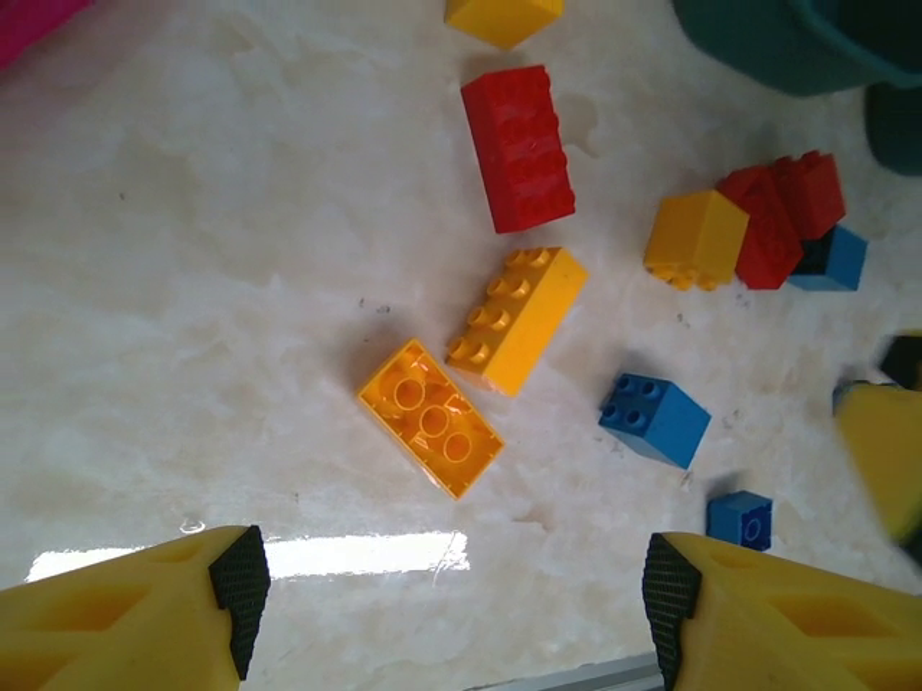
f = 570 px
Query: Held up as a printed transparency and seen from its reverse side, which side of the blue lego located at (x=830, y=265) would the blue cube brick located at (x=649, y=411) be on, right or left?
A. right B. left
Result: A
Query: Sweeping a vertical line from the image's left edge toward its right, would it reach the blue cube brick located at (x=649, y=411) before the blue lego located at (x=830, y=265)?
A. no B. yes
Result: B
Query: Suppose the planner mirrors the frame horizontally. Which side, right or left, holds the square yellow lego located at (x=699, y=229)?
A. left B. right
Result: A
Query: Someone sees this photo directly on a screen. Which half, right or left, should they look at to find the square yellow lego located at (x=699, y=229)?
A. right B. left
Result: A
